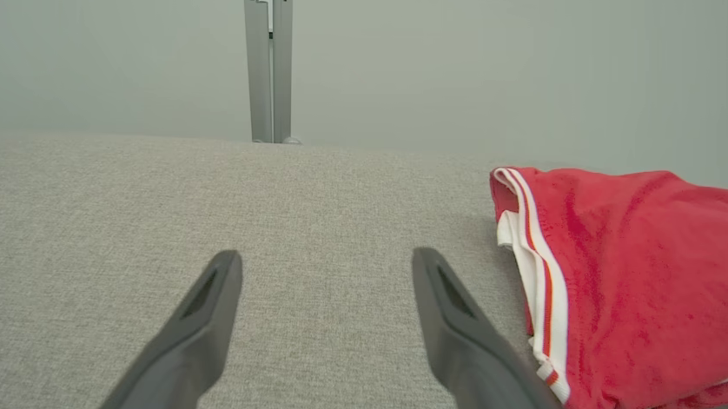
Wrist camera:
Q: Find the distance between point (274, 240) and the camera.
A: In camera coordinates, point (274, 240) has a depth of 28.6 cm.
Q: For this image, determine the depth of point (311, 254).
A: The camera sees point (311, 254) at a depth of 27.8 cm.
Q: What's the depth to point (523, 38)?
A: From where the picture was taken, point (523, 38) is about 62.7 cm away.
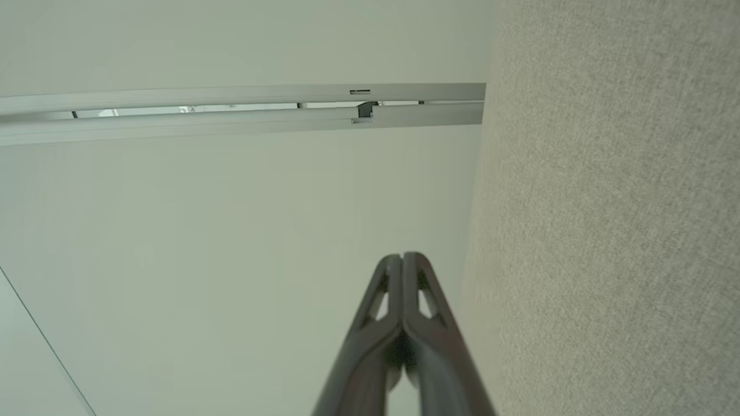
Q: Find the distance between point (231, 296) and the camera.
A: In camera coordinates, point (231, 296) has a depth of 83.7 cm.
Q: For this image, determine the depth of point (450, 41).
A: The camera sees point (450, 41) at a depth of 63.5 cm.
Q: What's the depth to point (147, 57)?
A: From where the picture was taken, point (147, 57) is about 62.1 cm away.
